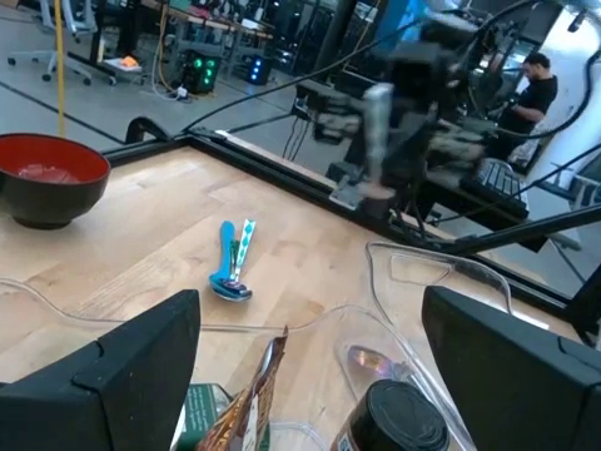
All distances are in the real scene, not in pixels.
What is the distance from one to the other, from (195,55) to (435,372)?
177.43 inches

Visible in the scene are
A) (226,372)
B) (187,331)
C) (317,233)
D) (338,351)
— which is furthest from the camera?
(317,233)

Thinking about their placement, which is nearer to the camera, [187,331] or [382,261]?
[187,331]

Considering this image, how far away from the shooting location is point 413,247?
677 millimetres

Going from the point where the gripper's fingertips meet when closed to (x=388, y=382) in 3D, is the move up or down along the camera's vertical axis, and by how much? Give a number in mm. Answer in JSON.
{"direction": "down", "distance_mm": 64}

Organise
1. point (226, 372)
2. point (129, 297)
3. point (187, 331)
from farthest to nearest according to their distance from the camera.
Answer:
point (129, 297)
point (226, 372)
point (187, 331)

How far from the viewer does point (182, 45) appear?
13.648 feet

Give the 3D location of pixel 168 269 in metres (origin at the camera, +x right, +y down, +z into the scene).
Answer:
(-0.136, 0.046, 0.409)

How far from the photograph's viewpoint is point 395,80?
424 mm

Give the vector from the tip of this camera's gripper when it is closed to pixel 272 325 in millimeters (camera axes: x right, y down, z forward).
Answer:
(-30, 78, 287)

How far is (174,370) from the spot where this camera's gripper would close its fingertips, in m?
0.040

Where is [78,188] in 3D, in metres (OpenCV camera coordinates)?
(-0.203, -0.034, 0.355)

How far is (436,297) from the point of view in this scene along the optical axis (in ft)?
0.334

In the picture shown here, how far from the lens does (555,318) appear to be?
2.193 feet

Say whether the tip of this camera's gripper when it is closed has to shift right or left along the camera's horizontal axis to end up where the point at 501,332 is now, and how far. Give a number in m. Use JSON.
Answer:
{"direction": "right", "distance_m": 0.035}

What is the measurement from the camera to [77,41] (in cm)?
361.9

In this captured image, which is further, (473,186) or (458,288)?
(473,186)

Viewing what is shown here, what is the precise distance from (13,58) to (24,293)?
13.255ft

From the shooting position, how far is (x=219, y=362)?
0.330m

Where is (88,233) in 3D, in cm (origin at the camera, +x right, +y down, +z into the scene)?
(-22.2, 0.8, 40.8)

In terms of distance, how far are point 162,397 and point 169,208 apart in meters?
0.465

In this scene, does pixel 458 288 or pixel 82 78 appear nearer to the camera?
pixel 458 288

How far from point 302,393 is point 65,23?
3973mm

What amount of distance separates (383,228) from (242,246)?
11.55 inches

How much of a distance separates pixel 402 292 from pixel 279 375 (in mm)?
264

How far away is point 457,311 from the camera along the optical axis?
0.299ft

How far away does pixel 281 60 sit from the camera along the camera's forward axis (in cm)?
496.7
